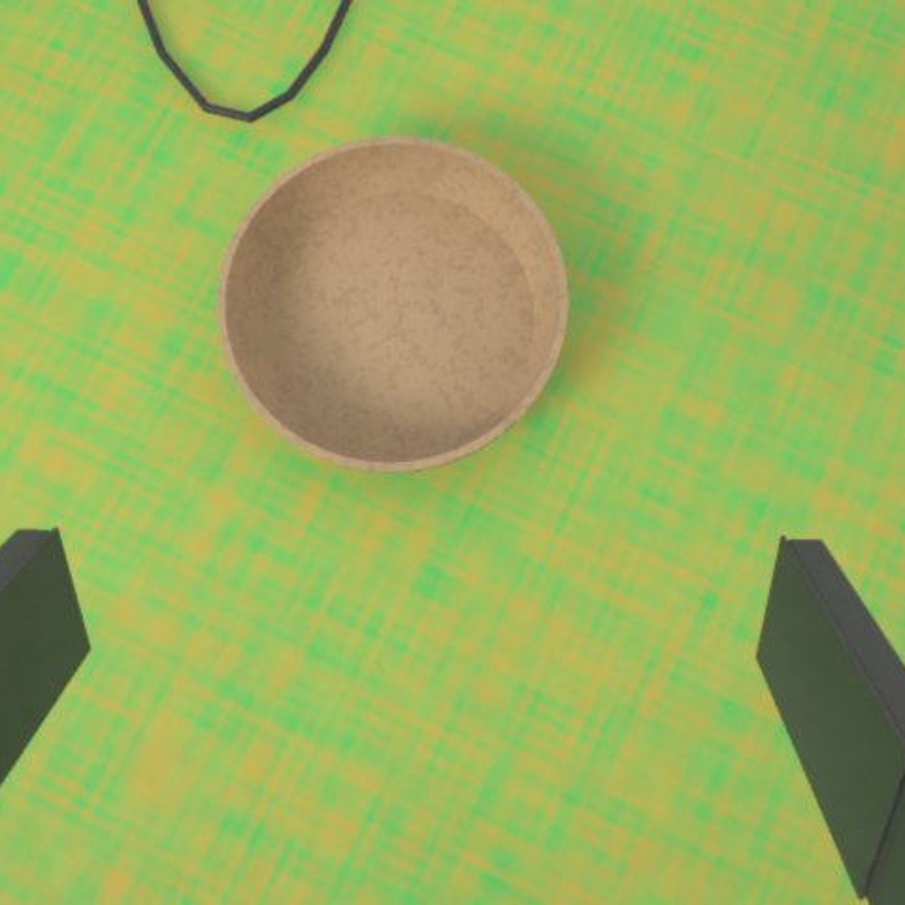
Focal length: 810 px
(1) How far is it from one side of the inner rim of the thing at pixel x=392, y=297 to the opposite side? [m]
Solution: Approximately 0.09 meters
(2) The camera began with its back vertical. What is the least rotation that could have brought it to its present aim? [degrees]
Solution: Approximately 80°
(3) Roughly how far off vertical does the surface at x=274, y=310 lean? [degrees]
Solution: Approximately 89°
